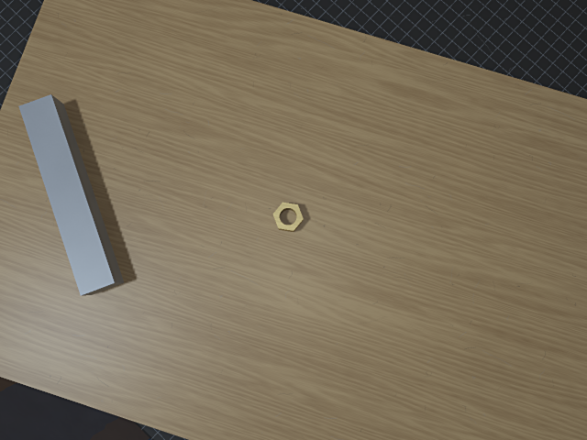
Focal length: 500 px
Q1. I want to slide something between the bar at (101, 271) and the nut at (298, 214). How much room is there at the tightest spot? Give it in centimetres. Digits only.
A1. 11.9

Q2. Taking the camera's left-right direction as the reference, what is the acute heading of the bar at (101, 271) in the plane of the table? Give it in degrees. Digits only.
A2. 69

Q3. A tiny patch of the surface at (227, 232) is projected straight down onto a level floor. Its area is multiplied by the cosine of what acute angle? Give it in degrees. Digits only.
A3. 0

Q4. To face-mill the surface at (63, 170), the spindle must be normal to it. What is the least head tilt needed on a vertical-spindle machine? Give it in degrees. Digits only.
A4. 0

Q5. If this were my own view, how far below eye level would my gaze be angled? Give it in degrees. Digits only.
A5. 83

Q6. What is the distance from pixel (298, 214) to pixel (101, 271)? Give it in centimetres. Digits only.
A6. 14.3

